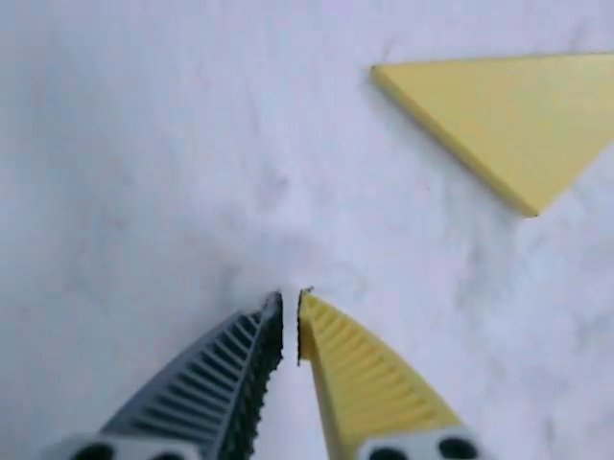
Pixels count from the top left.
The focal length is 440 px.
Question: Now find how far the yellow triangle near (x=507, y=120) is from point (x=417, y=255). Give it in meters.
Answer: 0.045 meters

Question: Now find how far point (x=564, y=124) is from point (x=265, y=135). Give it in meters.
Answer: 0.084 meters

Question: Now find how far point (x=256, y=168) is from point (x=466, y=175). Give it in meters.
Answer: 0.062 meters

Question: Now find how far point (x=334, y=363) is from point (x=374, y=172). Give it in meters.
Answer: 0.058 meters

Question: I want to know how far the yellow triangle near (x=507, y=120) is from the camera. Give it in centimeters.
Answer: 12.1 centimeters

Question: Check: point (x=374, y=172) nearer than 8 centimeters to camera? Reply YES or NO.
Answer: NO

